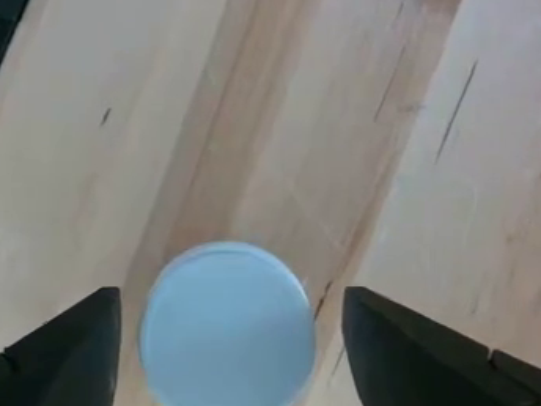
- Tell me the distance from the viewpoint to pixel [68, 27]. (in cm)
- Approx. 17.1 cm.
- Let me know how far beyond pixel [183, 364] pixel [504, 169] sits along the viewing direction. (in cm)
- Approx. 8.2 cm.
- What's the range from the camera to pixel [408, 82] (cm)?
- Approx. 17.9 cm.
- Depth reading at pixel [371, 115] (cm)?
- Approx. 17.6 cm.
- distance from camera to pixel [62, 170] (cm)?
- Approx. 16.5 cm.
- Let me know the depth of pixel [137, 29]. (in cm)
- Approx. 17.3 cm.
